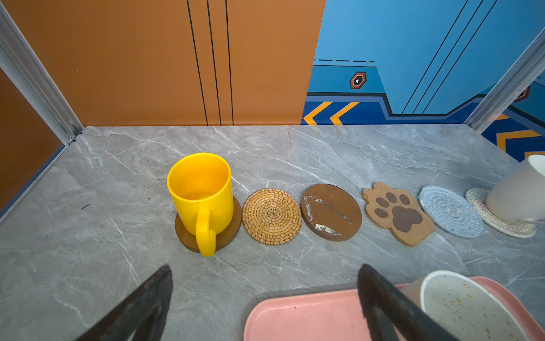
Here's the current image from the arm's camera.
The distance from the camera to the rattan coaster seen at (271, 212) comes out to 34.4 cm.
The width across the yellow mug works out to 7.1 cm.
A gripper closing on the rattan coaster seen at (271, 212) needs an opening of about 10.5 cm.
The longest side of the yellow mug is approximately 11.4 cm.
Comparing the paw-shaped coaster seen at (392, 210) and the pink tray, the more distant object is the paw-shaped coaster.
